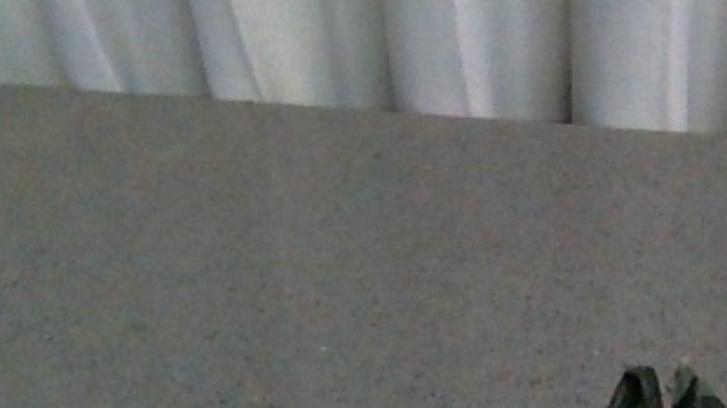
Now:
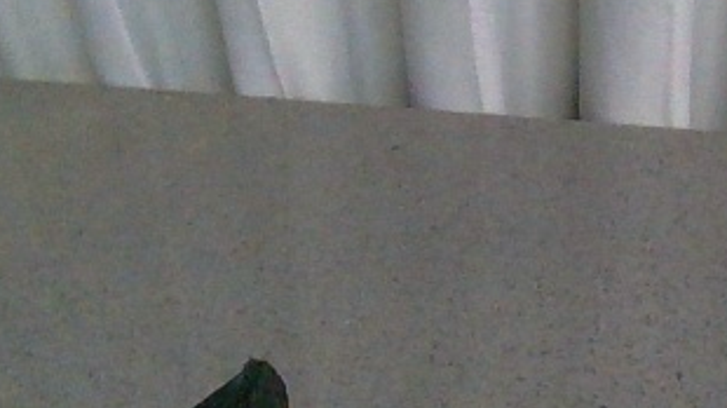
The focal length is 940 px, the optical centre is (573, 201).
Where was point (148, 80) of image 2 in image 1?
[119, 83]
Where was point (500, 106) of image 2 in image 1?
[488, 108]
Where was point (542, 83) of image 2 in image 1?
[532, 82]
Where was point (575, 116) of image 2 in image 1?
[567, 118]
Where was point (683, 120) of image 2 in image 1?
[680, 123]
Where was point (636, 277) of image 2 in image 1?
[631, 297]
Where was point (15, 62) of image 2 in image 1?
out of view
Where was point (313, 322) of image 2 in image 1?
[287, 349]
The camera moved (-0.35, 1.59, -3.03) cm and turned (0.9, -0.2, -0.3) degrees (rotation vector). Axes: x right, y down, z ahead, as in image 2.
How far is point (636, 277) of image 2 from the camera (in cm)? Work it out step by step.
Match in image 1: (631, 297)
Lens distortion: small
With the camera's turn undone = (631, 297) rotated by (-0.9, 0.2, 0.3) degrees = (634, 312)
Shift in y = 312 - 277 = 35 px
Pixels from centre = 312 - 201 = 111 px
Depth = (focal length * move down - pixels from centre * move ahead) / shift = (940 * 1.59 - 111 * (-3.03)) / 35 = (1494.6 - (-336.33)) / 35 = 1830.93 / 35 = 52.3 cm
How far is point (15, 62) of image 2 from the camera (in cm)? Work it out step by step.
Match in image 1: out of view, so can't triangulate
Estimated depth ~ 74.9 cm
